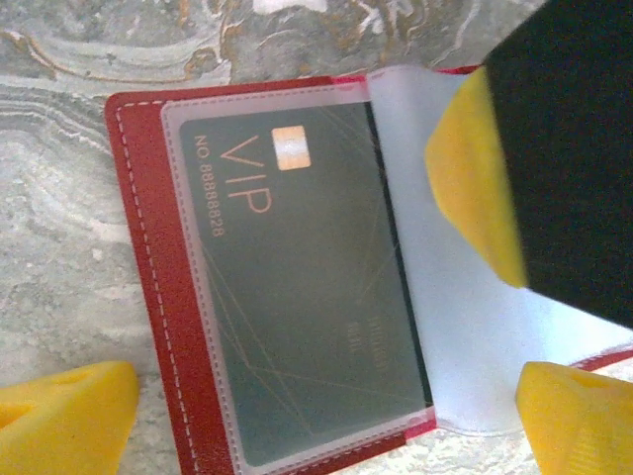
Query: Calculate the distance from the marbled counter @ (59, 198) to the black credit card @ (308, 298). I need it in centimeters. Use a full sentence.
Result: The vector from the marbled counter @ (59, 198) to the black credit card @ (308, 298) has a length of 6.6 cm.
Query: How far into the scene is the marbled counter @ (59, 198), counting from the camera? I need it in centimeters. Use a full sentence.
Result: The camera sees the marbled counter @ (59, 198) at a depth of 9.4 cm.
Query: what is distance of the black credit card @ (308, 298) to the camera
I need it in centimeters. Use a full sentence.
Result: From the lens, the black credit card @ (308, 298) is about 9.9 cm away.
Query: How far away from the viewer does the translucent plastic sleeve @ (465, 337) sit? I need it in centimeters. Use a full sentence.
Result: The picture puts the translucent plastic sleeve @ (465, 337) at a depth of 10.9 cm.
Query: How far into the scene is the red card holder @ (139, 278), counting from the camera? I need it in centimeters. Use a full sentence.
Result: The red card holder @ (139, 278) has a depth from the camera of 9.8 cm.
